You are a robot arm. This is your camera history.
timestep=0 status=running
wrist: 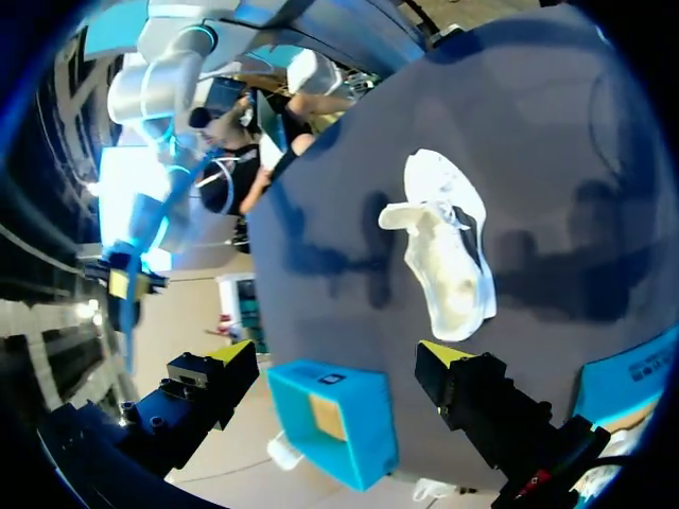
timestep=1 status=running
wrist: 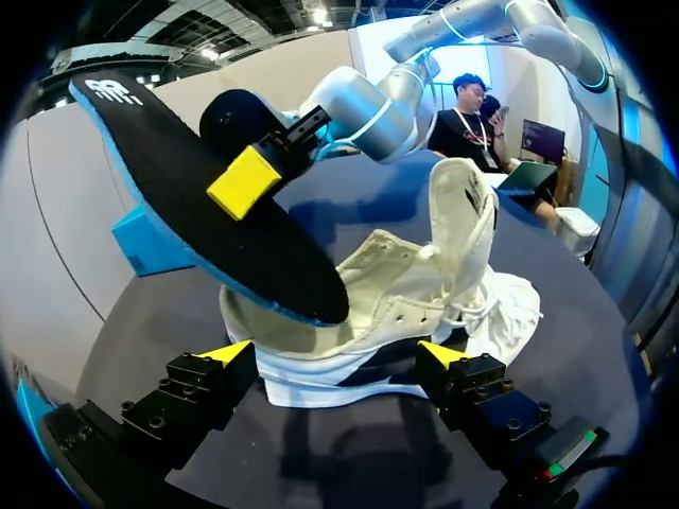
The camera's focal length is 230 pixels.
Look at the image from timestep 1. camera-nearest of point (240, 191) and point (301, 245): point (240, 191)
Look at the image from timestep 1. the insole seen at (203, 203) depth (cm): 8.0
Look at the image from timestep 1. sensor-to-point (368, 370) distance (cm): 12.9
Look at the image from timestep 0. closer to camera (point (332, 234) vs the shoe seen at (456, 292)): shoe seen at (456, 292)
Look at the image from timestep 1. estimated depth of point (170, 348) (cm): 22.7
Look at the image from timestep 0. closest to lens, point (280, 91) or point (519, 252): point (519, 252)
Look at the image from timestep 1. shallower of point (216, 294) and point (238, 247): point (238, 247)
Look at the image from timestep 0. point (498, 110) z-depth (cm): 23.3
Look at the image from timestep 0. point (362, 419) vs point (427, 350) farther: point (362, 419)
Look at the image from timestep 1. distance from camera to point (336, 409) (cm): 16.5
